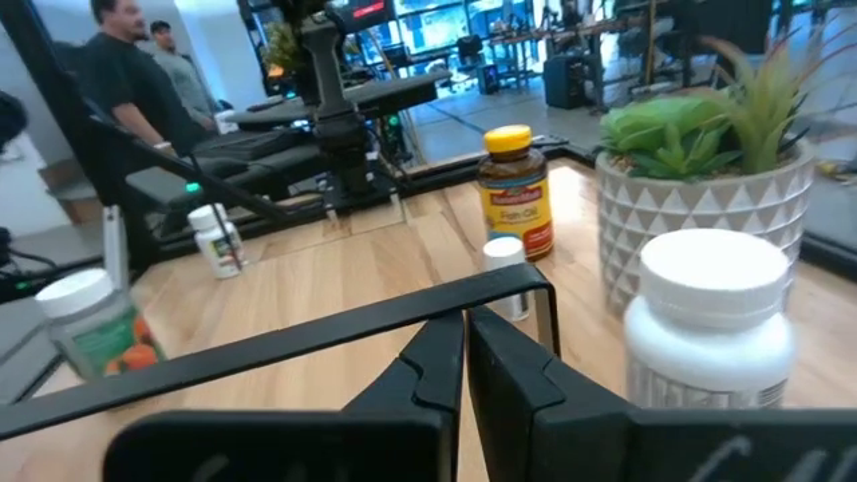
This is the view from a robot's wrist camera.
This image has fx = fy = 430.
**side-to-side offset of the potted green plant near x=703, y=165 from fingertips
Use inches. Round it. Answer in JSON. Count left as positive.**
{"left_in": -6}

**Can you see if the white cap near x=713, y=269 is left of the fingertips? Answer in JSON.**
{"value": false}

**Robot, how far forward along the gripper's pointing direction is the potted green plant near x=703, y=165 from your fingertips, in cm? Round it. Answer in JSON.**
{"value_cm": 18}

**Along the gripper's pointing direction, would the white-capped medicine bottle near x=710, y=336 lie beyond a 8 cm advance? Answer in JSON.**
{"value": false}

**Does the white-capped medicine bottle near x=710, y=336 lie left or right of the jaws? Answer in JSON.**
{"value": "right"}

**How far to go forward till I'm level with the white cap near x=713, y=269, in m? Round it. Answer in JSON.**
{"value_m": 0.06}

